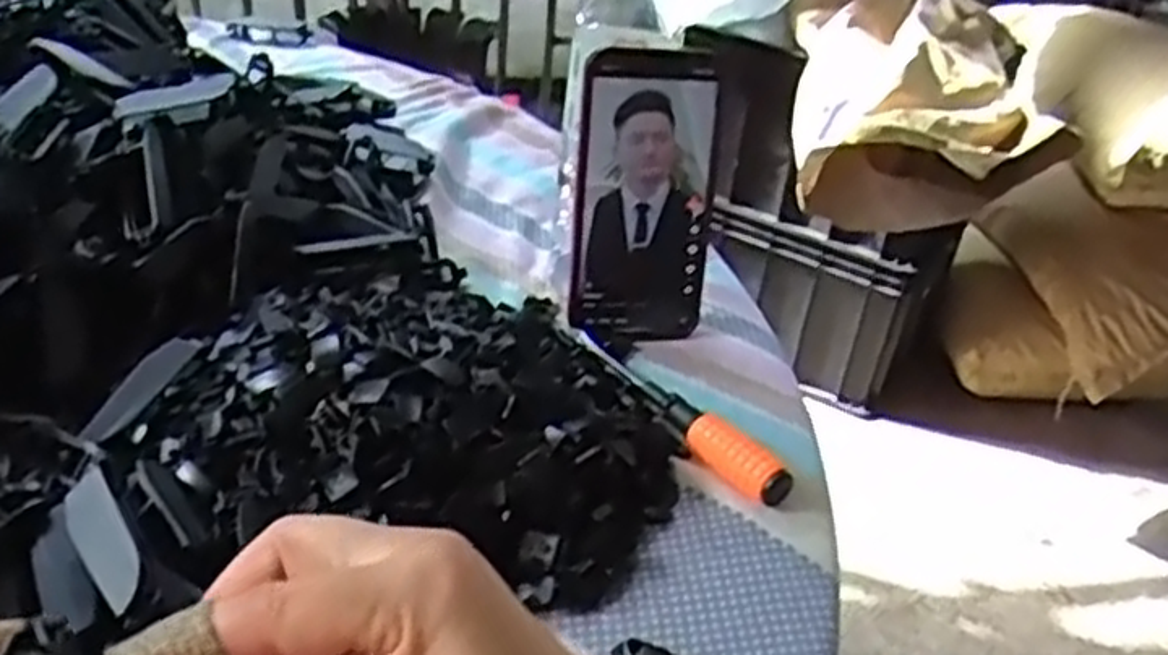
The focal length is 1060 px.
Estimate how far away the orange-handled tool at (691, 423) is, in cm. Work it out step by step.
Edges: (584, 339), (789, 493)
Real size across the view ≈ 12.6 cm
Size in pixels = √((789 − 584)² + (493 − 339)²) = 256 px
Depth = focal length × real size ÷ size in pixels = 1060 × 12.6 ÷ 256 = 52.2 cm
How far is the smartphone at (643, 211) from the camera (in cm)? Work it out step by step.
Edges: (647, 47), (631, 338)
Real size across the view ≈ 15.7 cm
Size in pixels = √((647 − 631)² + (338 − 47)²) = 291 px
Depth = focal length × real size ÷ size in pixels = 1060 × 15.7 ÷ 291 = 57.2 cm
